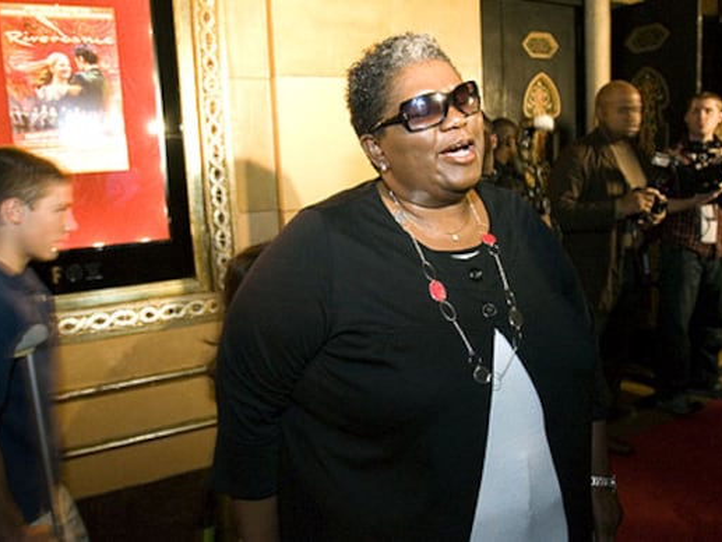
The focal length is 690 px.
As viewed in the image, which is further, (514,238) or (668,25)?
(668,25)

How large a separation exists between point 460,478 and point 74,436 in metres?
2.30

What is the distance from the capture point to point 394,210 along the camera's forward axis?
54.8 inches

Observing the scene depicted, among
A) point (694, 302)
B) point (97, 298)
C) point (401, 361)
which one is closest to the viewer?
point (401, 361)

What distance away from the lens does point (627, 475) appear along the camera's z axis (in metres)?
3.43

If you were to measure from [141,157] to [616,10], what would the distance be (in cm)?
412

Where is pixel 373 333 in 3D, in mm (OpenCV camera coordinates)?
(23, 113, 1250)

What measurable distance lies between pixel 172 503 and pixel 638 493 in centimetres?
216

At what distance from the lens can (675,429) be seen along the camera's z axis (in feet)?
13.0

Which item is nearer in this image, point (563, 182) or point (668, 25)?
point (563, 182)

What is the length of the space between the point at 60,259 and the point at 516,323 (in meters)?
2.25

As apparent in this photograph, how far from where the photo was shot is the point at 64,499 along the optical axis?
1.81 metres

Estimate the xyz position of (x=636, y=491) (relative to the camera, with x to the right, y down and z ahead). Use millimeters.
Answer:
(1289, 1031, 3266)

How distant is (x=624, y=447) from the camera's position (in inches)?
144

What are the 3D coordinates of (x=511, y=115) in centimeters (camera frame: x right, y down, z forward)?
(108, -111, 495)

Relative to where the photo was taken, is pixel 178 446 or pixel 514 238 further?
pixel 178 446

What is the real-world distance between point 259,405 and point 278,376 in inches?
2.8

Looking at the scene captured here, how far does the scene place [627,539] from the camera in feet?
9.32

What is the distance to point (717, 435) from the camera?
386cm

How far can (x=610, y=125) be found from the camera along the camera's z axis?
3646 mm

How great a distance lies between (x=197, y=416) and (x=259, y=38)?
1.83 metres

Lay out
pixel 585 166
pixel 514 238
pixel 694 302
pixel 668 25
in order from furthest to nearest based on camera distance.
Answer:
pixel 668 25 > pixel 694 302 > pixel 585 166 > pixel 514 238

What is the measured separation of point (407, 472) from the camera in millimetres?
1278
